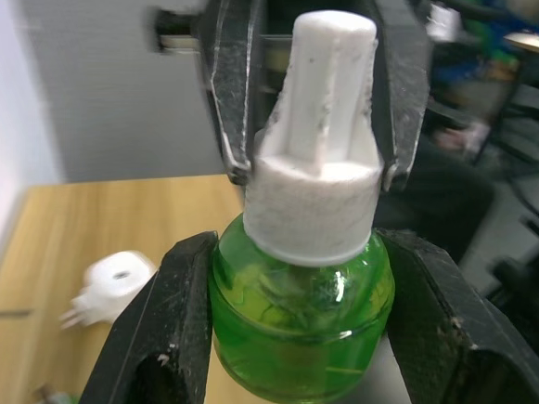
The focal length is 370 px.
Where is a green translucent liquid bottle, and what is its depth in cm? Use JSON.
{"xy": [299, 329], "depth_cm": 6.6}
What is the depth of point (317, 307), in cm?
6.6
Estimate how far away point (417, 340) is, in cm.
6.9
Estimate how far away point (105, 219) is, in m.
0.494
